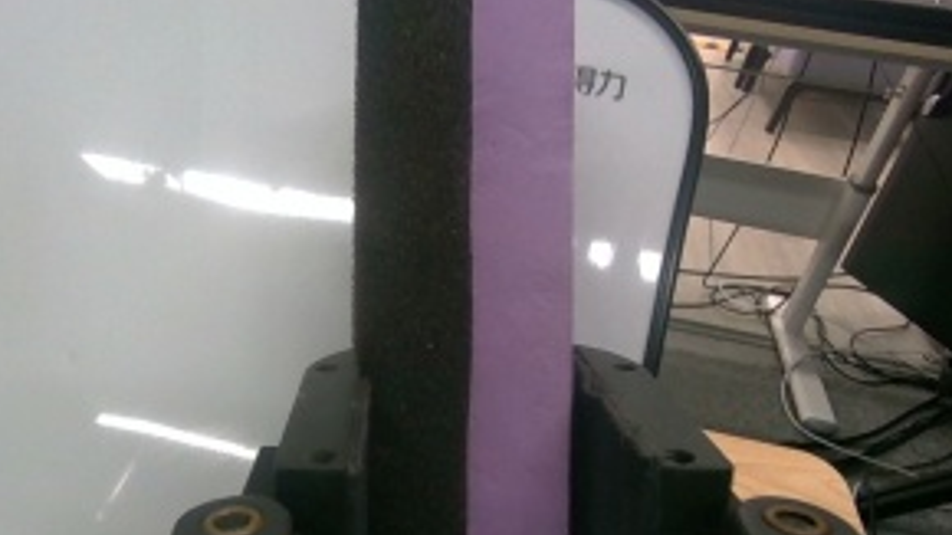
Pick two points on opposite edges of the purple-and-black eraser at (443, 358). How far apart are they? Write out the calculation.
True span ≈ 2.7 cm
Edge pixels: (357, 358), (568, 359)
Apparent span = sqrt((568 - 357)^2 + (359 - 358)^2) = 211 px
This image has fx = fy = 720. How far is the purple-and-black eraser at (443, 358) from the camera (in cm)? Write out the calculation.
Depth = focal length * true span / apparent span = 720 * 2.7 / 211 = 9.2 cm
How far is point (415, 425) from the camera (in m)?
0.09
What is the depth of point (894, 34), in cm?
86.1
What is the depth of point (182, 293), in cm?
15.7
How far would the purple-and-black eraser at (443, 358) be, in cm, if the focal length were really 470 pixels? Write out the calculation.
Depth = focal length * true span / apparent span = 470 * 2.7 / 211 = 6.0 cm
